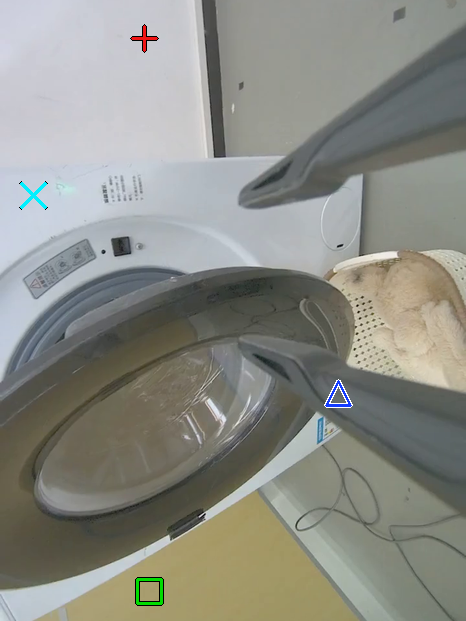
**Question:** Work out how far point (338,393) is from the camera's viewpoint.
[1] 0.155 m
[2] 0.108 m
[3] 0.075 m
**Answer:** 3

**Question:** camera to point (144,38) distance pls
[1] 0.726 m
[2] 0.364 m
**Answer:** 1

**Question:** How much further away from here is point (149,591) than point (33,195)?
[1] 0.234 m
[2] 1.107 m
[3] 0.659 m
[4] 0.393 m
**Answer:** 3

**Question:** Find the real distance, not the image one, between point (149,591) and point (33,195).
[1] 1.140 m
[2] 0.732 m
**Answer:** 1

